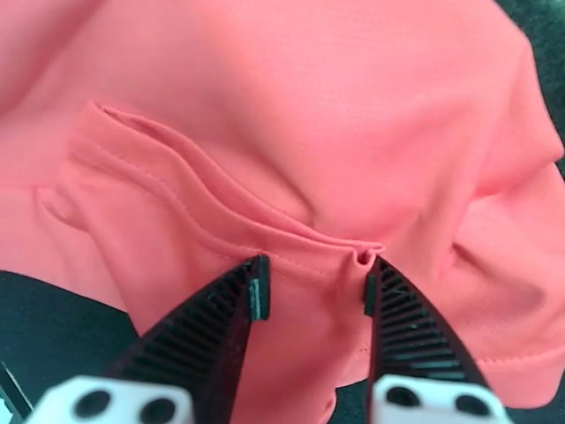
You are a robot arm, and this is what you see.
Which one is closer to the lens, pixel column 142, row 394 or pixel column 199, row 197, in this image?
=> pixel column 142, row 394
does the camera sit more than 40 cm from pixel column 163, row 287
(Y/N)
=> N
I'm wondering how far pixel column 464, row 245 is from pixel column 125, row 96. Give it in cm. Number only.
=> 11.7
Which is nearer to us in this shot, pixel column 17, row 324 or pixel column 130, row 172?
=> pixel column 130, row 172
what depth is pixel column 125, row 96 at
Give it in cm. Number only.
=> 13.1
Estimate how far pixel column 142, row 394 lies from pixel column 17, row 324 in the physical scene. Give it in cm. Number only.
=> 15.4
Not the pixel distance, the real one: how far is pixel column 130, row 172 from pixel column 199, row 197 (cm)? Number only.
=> 2.6
